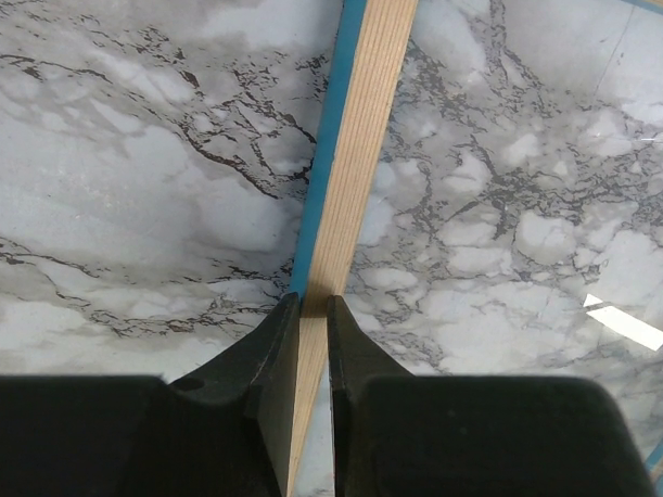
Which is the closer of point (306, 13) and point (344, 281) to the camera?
point (306, 13)

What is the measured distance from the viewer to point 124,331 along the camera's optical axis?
6.16 inches

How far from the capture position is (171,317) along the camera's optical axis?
15.9 cm

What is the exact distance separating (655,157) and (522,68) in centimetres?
8.8

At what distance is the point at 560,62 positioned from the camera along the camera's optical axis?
0.154 m

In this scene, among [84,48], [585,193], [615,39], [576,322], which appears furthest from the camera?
[576,322]

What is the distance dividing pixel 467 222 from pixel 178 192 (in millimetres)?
113

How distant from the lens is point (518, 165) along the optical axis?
170 millimetres

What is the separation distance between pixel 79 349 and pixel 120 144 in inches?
3.13

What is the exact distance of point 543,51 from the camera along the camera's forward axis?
5.91 inches

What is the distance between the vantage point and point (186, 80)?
124mm

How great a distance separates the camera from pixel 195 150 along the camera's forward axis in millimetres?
134

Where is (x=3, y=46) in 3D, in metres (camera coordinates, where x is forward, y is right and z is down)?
(0.109, -0.085, -0.052)

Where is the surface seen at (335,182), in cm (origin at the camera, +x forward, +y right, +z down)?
(13.9, 0.1, -2.1)

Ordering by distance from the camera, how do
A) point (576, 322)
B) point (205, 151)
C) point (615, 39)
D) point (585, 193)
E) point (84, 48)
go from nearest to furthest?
point (84, 48) < point (205, 151) < point (615, 39) < point (585, 193) < point (576, 322)

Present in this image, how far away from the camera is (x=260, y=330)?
0.108 metres

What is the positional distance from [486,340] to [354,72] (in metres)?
0.150

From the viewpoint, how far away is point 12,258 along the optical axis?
0.134 meters

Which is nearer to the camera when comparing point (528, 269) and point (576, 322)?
point (528, 269)

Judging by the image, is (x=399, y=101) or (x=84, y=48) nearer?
(x=84, y=48)

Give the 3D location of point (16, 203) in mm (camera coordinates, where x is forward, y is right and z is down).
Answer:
(127, -95, -14)

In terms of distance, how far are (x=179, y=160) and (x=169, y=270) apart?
0.040 metres

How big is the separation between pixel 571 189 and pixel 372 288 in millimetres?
97
